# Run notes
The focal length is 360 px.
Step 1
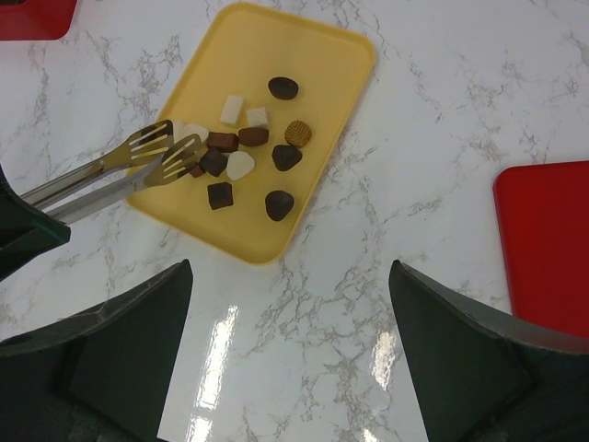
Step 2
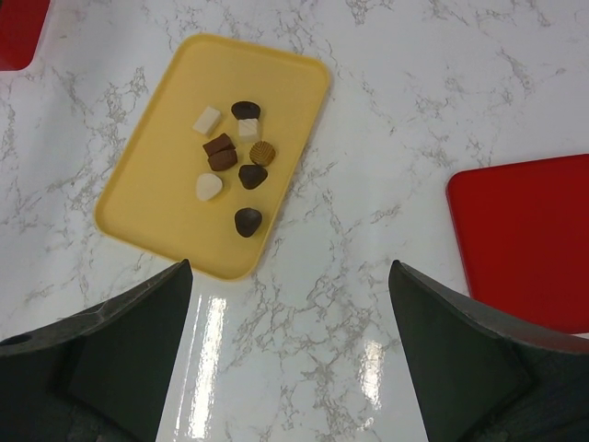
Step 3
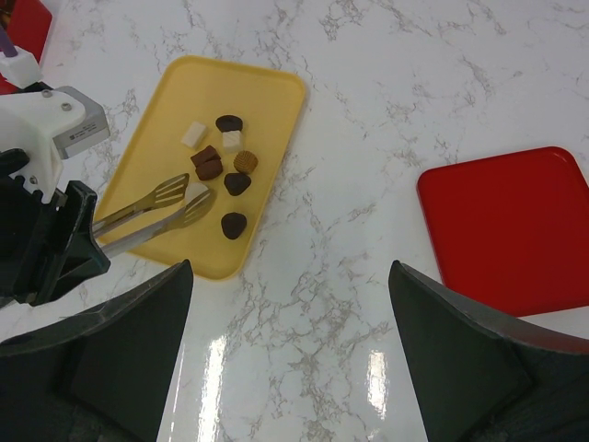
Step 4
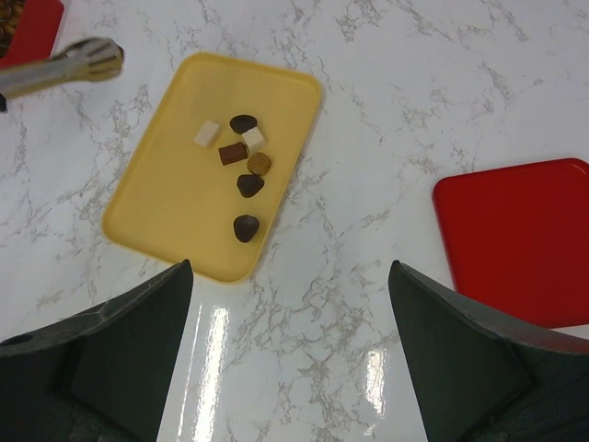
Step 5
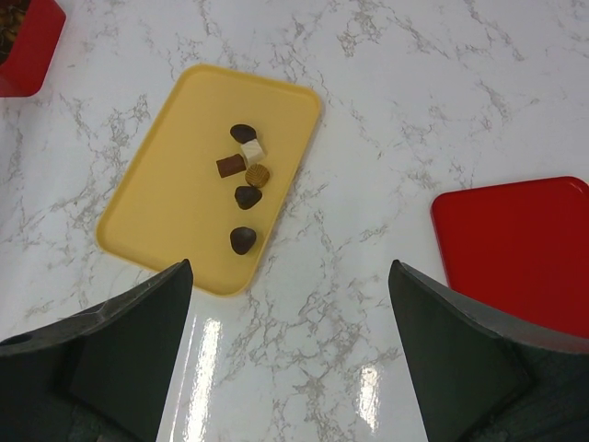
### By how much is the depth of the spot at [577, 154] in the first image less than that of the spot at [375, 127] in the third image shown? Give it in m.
0.099 meters

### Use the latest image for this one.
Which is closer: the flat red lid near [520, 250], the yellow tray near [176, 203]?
the flat red lid

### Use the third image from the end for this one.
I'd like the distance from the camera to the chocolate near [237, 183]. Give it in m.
0.459 meters

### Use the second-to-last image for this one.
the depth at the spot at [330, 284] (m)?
0.421 meters

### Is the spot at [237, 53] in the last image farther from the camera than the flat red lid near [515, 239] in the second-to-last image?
yes

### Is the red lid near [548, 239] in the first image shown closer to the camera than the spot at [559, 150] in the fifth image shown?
yes

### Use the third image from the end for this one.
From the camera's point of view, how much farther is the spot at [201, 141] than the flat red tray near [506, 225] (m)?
0.091 meters

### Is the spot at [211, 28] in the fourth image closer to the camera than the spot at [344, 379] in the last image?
no

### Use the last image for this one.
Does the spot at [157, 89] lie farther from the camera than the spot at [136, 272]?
yes

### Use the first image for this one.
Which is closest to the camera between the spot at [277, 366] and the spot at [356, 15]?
the spot at [277, 366]

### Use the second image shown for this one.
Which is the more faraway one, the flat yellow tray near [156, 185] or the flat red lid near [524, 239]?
the flat yellow tray

